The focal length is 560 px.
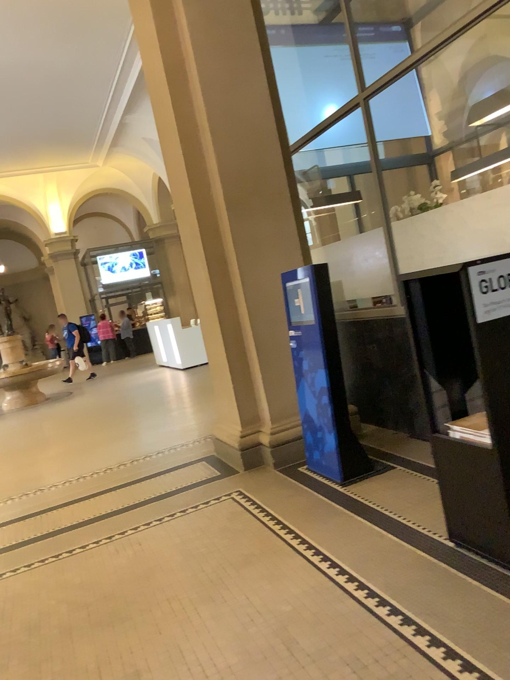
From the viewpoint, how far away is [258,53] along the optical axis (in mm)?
4246

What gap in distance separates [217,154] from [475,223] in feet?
6.30

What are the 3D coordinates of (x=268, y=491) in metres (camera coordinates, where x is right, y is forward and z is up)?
(0.08, 3.69, -1.01)

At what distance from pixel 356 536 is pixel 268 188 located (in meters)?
2.63

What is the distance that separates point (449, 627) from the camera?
2000 millimetres

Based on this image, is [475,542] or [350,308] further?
[350,308]

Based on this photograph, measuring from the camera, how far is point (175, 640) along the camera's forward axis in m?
2.26

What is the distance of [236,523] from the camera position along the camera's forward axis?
3283 mm

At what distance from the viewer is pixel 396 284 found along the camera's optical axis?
13.4 feet

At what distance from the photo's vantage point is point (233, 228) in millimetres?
4195

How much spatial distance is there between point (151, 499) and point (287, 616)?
77.8 inches

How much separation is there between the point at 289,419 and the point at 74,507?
1746 millimetres

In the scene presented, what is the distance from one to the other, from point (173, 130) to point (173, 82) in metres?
0.34

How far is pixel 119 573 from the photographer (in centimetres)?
295

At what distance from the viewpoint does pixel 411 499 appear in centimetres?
311

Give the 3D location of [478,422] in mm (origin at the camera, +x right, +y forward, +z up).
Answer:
(907, 2297, -344)

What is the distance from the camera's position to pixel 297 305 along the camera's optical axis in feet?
12.0

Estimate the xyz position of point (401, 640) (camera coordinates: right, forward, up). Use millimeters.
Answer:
(510, 1979, -1063)

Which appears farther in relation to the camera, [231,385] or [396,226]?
[231,385]

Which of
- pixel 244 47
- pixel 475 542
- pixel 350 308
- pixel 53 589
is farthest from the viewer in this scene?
pixel 350 308

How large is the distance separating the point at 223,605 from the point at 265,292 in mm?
2407

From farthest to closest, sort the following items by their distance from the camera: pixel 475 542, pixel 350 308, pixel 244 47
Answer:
pixel 350 308, pixel 244 47, pixel 475 542
